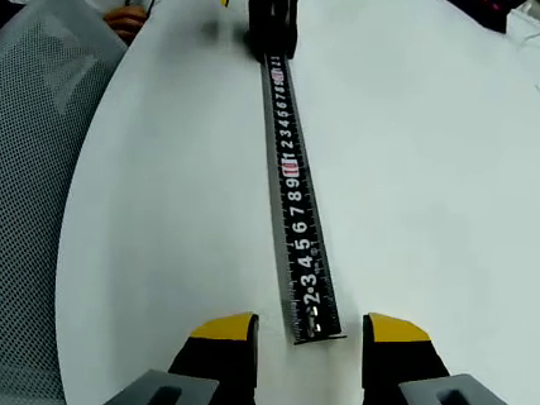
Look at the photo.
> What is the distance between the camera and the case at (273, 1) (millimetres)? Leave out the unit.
201
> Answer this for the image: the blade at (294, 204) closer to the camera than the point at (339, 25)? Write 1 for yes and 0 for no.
1
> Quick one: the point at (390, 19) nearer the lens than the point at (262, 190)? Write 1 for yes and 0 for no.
0
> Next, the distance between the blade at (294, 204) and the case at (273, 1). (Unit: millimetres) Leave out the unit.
193
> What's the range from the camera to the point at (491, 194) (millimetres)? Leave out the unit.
149
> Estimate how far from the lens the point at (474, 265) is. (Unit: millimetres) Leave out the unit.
131
